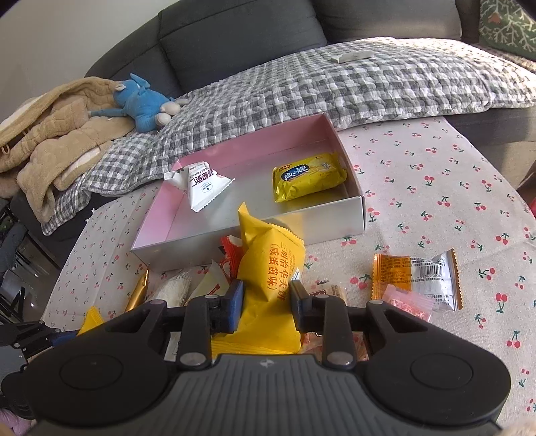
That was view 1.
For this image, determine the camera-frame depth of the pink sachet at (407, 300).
From the lens, the pink sachet at (407, 300) is about 0.144 m away.

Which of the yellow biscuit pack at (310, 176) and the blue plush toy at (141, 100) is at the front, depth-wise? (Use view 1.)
Of the yellow biscuit pack at (310, 176) and the blue plush toy at (141, 100), nearest the camera position is the yellow biscuit pack.

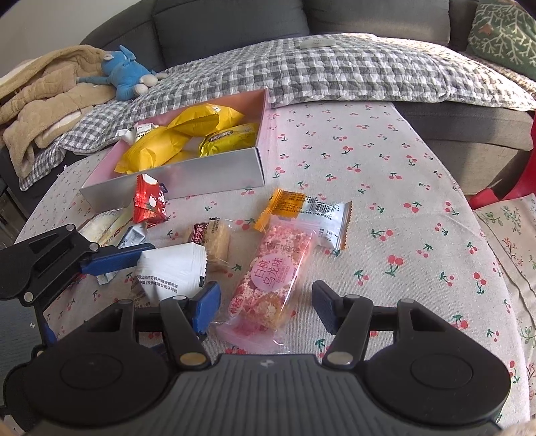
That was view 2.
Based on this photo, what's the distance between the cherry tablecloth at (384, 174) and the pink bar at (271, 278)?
Measured in 3D, the distance from the cherry tablecloth at (384, 174) to the pink bar at (271, 278) is 0.170 m.

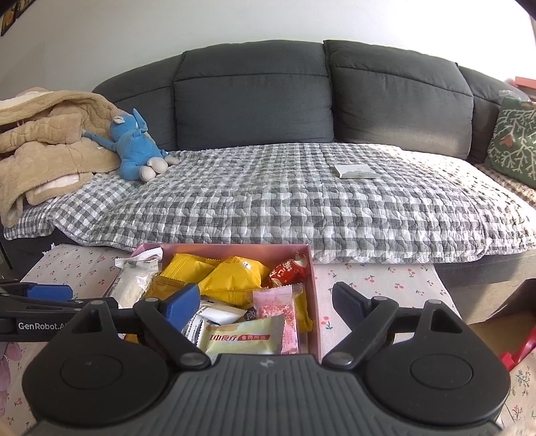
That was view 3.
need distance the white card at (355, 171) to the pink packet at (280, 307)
The actual distance between the white card at (355, 171) and the pink packet at (280, 307) is close to 0.302 m.

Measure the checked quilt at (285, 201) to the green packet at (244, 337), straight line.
The distance from the checked quilt at (285, 201) to the green packet at (244, 337) is 0.237 m.

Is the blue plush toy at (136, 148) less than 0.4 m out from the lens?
no

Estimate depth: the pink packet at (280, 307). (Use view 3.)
The estimated depth of the pink packet at (280, 307) from the camera is 0.221 m.

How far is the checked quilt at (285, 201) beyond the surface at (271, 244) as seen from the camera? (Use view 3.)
Taking the surface at (271, 244) as the reference, the checked quilt at (285, 201) is farther away by 0.061 m.

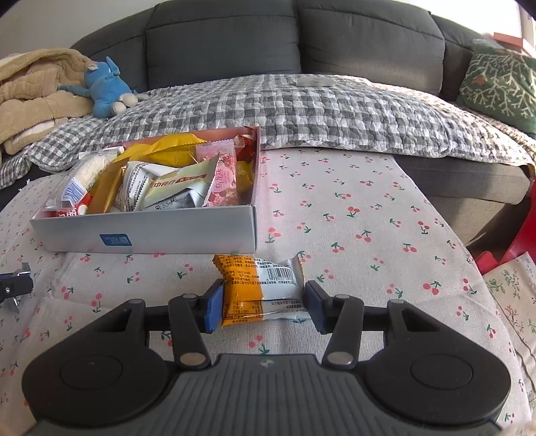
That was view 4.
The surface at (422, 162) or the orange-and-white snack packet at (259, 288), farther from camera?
Between the surface at (422, 162) and the orange-and-white snack packet at (259, 288), the one lying at greater depth is the surface at (422, 162).

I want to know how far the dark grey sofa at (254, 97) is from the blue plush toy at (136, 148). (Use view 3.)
Between the dark grey sofa at (254, 97) and the blue plush toy at (136, 148), the distance is 0.418 m.

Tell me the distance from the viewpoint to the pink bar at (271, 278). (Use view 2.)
The distance between the camera and the pink bar at (271, 278) comes out to 0.138 m.

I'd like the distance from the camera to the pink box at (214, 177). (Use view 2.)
From where the picture was taken, the pink box at (214, 177) is about 0.246 m away.

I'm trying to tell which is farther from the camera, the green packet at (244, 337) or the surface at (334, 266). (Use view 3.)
Depth comparison of the green packet at (244, 337) and the surface at (334, 266): the farther is the surface at (334, 266).

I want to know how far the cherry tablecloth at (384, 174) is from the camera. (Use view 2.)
The camera depth at the cherry tablecloth at (384, 174) is 0.230 m.

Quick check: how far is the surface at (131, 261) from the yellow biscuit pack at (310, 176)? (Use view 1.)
The estimated distance from the yellow biscuit pack at (310, 176) to the surface at (131, 261) is 0.279 m.

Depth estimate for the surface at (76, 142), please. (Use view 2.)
The picture puts the surface at (76, 142) at a depth of 0.492 m.

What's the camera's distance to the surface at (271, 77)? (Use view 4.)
The surface at (271, 77) has a depth from the camera of 0.647 m.

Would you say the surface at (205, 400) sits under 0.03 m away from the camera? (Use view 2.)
no

